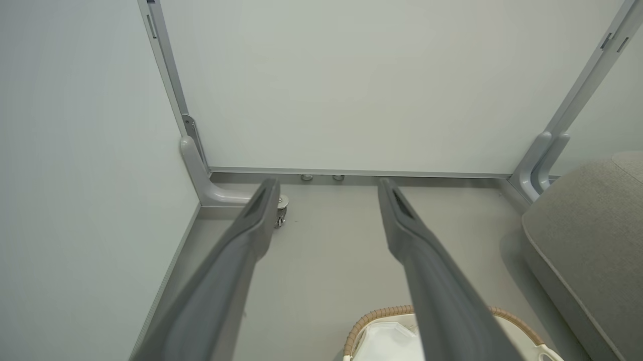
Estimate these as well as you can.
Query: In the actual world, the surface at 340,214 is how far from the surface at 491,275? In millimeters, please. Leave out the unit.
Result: 391
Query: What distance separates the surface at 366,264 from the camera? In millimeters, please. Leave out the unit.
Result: 574
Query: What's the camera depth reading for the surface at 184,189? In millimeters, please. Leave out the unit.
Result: 498
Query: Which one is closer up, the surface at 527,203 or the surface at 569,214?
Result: surface at 569,214
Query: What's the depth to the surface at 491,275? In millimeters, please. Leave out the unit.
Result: 572
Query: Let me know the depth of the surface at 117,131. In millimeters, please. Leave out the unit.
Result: 310
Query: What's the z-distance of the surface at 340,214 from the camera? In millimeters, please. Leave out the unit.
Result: 685
